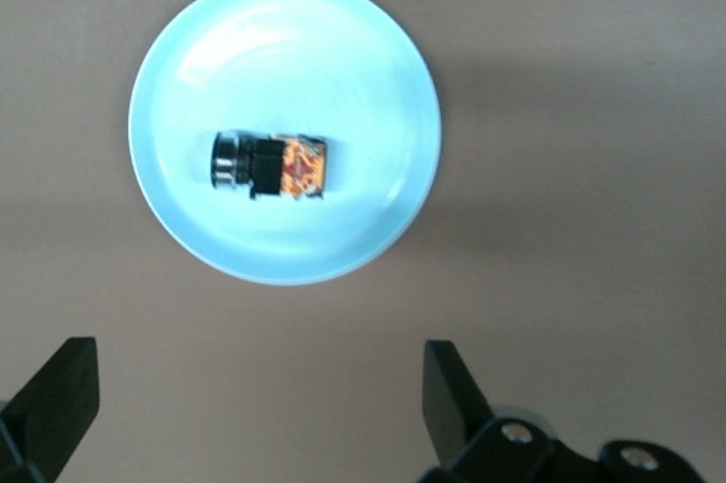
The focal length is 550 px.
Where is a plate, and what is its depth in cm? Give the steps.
Location: (263, 27)
Edges: (127, 129), (441, 129)
Apparent size = 441 − 127 = 314 px
Physical size ≈ 18.7 cm
Depth = focal length × physical size ÷ apparent size = 550 × 18.7 ÷ 314 = 32.8 cm
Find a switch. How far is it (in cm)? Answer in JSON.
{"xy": [284, 168], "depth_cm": 32.1}
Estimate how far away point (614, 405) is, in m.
0.37
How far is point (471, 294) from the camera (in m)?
0.36
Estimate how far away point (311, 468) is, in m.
0.39
